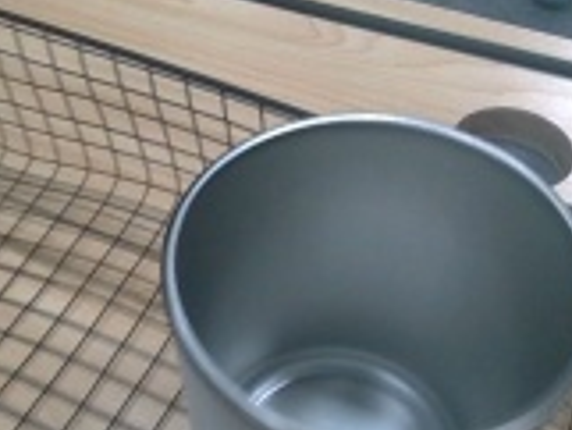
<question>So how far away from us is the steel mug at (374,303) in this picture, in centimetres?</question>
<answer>21.8cm</answer>
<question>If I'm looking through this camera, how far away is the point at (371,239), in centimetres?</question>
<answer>20.5cm</answer>
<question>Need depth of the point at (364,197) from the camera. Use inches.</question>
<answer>7.7in</answer>
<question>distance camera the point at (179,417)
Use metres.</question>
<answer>0.240m</answer>
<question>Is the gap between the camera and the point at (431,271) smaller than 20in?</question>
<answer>yep</answer>
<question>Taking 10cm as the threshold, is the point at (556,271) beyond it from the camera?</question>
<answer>yep</answer>
